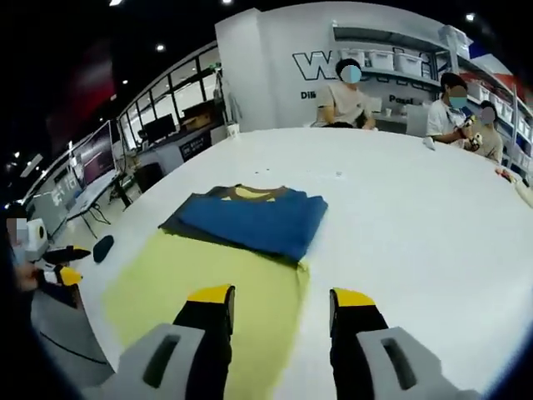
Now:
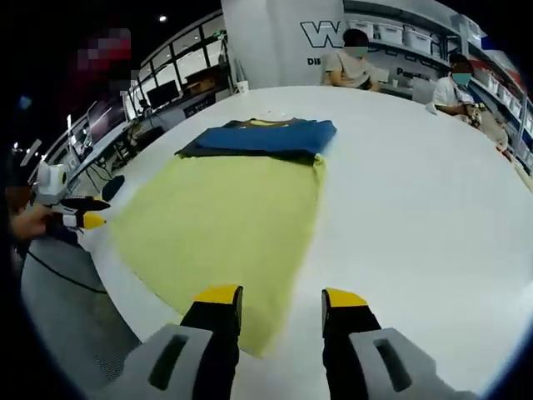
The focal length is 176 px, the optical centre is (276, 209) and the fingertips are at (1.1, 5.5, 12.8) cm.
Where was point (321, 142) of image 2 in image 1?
[307, 236]
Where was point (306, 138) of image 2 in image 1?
[292, 228]
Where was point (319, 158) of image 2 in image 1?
[303, 265]
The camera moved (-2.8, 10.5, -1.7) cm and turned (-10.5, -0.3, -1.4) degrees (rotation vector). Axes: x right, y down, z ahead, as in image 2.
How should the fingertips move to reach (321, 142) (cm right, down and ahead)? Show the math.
Match in image 1: (307, 236)
Lens distortion: too large to triangulate
Depth by eye ≈ 27.8 cm
Right of the camera ≈ 7.6 cm
Down from the camera ≈ -11.3 cm
From the fingertips = (right, down, depth) - fingertips = (7.6, -11.3, 27.8) - (1.1, 5.5, 12.8) = (6.5, -16.8, 15.0) cm
Between the fingers? no
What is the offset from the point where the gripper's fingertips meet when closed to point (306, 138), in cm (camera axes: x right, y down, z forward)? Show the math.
Match in image 1: (292, 228)
Lens distortion: too large to triangulate
Depth by eye ≈ 29.0 cm
Right of the camera ≈ 5.4 cm
Down from the camera ≈ -12.5 cm
From the fingertips = (right, down, depth) - fingertips = (5.4, -12.5, 29.0) - (1.1, 5.5, 12.8) = (4.3, -18.0, 16.2) cm
Between the fingers? no
